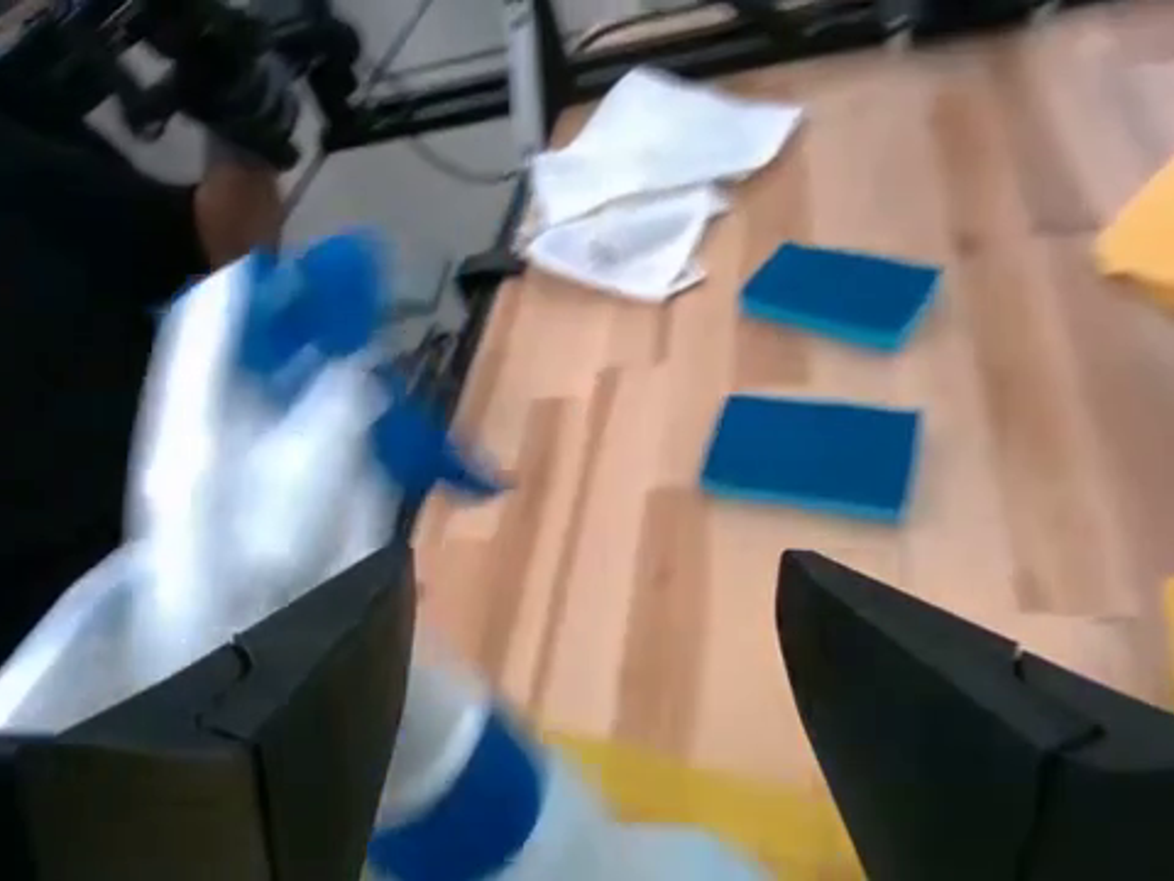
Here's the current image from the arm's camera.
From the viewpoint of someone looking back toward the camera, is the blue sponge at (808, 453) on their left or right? left
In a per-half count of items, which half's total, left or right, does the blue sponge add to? right
